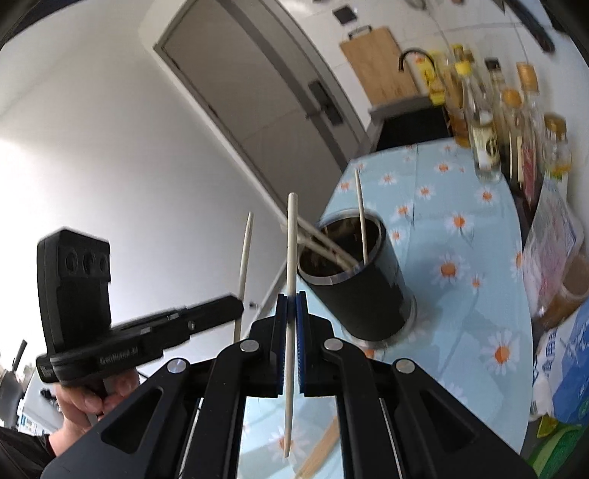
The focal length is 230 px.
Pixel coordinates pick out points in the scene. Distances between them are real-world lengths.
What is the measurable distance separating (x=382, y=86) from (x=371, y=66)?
110 millimetres

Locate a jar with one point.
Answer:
(572,291)

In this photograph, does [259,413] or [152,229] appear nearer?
[259,413]

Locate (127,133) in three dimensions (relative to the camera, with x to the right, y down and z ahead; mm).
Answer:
(-1023, -660, 1051)

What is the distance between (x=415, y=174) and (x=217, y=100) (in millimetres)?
1382

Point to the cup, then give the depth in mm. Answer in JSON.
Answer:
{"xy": [368, 295], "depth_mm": 218}

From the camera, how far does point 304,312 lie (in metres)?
0.10

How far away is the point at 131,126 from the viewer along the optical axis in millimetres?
1066

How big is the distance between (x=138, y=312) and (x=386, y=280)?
1366 mm

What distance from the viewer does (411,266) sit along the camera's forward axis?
1.147ft

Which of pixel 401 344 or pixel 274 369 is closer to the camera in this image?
pixel 274 369

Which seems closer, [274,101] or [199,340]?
[274,101]

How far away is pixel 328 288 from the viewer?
21.4cm

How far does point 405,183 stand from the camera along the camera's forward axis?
1.674 feet

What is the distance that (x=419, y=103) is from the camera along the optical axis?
31.96 inches

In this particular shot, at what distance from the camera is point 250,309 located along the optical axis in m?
1.69

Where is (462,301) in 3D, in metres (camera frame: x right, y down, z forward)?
(0.233, 0.084, 0.252)

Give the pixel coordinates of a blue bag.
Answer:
(572,371)

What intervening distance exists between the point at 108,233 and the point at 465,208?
4.903 feet

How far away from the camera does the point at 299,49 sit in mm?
888
